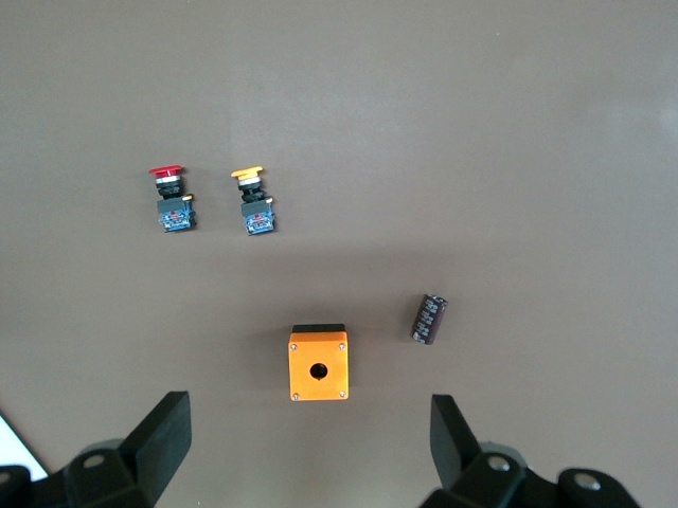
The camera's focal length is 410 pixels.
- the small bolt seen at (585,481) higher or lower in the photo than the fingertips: Lower.
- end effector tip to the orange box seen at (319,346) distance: 13.4 inches.
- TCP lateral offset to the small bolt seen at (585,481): 2.7 inches right.
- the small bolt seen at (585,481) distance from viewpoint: 3.8 inches.
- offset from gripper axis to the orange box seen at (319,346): 0.5 inches left, 3.5 inches down.
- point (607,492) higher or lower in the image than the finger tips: Lower.
